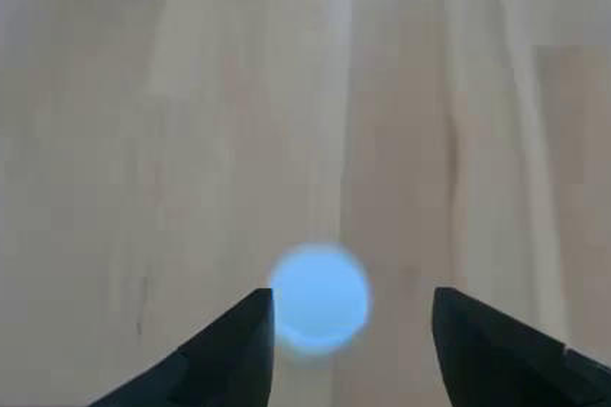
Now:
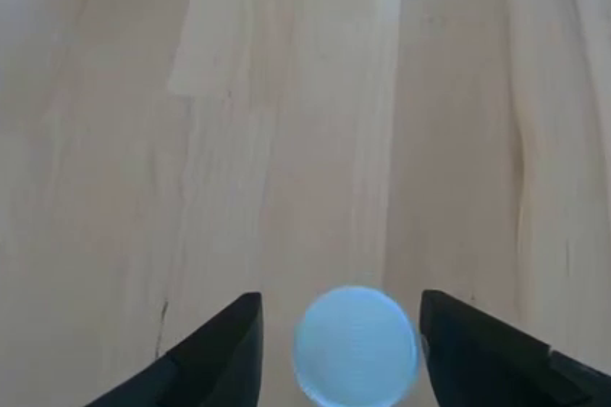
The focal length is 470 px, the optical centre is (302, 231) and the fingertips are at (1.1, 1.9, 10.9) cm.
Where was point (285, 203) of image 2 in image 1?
[250, 202]
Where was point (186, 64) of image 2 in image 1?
[160, 72]
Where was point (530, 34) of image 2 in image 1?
[463, 45]
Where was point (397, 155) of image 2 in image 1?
[349, 156]
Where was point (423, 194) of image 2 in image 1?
[372, 192]
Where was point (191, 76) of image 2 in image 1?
[165, 82]
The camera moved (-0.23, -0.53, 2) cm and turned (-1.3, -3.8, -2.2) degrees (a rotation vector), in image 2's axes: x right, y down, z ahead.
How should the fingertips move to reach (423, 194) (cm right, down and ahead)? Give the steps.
Same point in image 1: (372, 192)
Lens distortion: small
With the camera's turn undone = (372, 192) rotated by (1.3, 3.8, 2.2) degrees = (406, 184)
Shift in x = 406 - 423 = -17 px
Pixels from centre = 406 - 302 = 104 px
Depth = (focal length * move right - pixels from centre * move ahead) / shift = (470 * (-0.23) - 104 * 2) / (-17) = (-108.1 - 208) / (-17) = -316.1 / (-17) = 18.6 cm
Right of the camera = (x - centre x) * depth / focal length = (423 - 302) * 18.6 / 470 = 4.8 cm
Down from the camera = (y - centre y) * depth / focal length = (194 - 231) * 18.6 / 470 = -1.5 cm
From the fingertips = (right, down, depth) - fingertips = (4.8, -1.5, 18.6) - (1.1, 1.9, 10.9) = (3.7, -3.4, 7.7) cm
If I closed now, would that point be between the fingertips? no
